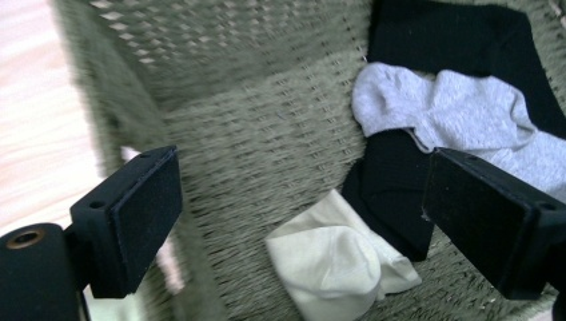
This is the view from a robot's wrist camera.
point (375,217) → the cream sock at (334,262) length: 0.053m
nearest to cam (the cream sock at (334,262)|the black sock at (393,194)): the cream sock
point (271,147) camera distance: 0.241m
